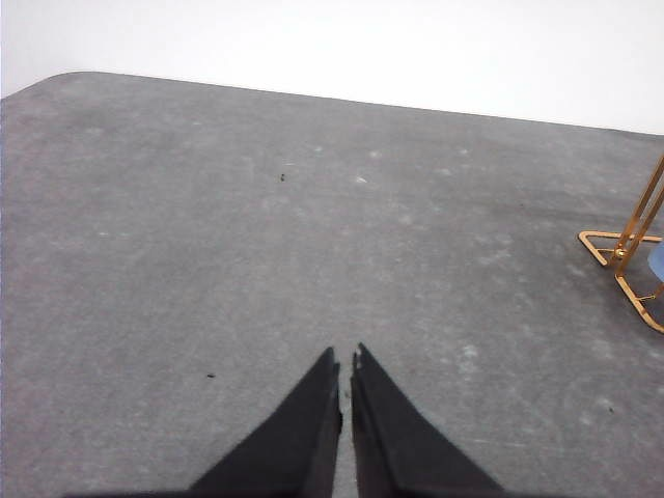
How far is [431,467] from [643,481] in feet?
0.714

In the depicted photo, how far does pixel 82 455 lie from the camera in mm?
209

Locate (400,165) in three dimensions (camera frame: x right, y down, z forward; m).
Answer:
(0.061, -0.092, 0.520)

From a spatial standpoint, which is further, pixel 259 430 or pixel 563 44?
pixel 563 44

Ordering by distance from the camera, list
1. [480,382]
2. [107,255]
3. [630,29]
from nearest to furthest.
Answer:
1. [480,382]
2. [107,255]
3. [630,29]

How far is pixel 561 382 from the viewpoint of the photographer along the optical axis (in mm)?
278

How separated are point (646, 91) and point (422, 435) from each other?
779mm

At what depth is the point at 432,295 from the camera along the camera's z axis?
1.092 ft

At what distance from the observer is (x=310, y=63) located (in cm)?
67.6

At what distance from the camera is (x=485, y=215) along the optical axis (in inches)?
17.38

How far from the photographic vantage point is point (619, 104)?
2.283 ft

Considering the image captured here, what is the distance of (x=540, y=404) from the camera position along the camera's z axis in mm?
262

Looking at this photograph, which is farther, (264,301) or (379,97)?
(379,97)

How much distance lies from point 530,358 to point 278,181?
0.277 meters

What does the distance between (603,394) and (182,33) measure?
65.9 centimetres

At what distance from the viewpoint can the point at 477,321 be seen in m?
0.315

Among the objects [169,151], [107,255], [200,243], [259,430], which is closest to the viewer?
[259,430]

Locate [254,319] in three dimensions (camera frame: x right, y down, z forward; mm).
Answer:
(-56, 44, 293)

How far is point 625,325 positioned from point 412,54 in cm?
47.9

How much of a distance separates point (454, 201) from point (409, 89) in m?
0.300

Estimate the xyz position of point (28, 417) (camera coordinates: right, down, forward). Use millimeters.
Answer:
(-149, 80, 222)

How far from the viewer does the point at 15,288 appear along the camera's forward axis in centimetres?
29.3

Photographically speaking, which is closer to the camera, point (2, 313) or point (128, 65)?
point (2, 313)
